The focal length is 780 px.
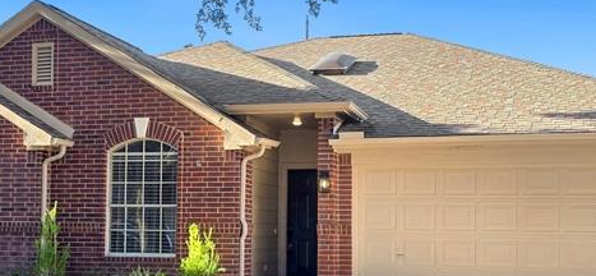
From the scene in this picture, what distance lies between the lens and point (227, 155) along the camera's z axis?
11375 millimetres

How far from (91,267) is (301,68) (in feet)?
19.1

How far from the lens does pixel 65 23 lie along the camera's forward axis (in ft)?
40.1

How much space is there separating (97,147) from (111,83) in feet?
3.28

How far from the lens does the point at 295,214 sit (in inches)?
520

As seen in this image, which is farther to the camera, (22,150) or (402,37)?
(402,37)

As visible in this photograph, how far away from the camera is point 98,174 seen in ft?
38.7

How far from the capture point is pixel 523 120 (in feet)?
37.7

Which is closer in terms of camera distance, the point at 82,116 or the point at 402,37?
the point at 82,116

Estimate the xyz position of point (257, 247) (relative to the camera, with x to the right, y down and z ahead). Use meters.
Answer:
(-0.63, 1.68, 11.96)

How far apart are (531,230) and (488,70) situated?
157 inches

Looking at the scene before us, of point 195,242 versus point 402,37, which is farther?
point 402,37

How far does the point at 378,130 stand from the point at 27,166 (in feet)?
17.3

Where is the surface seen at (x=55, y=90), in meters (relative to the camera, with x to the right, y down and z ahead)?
(-3.82, -0.75, 12.32)

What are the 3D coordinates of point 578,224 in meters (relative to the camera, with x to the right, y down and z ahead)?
(4.00, 1.23, 11.21)

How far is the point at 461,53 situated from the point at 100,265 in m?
8.23

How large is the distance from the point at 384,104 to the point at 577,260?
12.8ft

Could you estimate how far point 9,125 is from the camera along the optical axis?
1177cm

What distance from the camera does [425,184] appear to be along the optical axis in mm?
11760

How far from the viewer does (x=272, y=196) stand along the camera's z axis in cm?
1281

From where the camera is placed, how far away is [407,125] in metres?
11.8
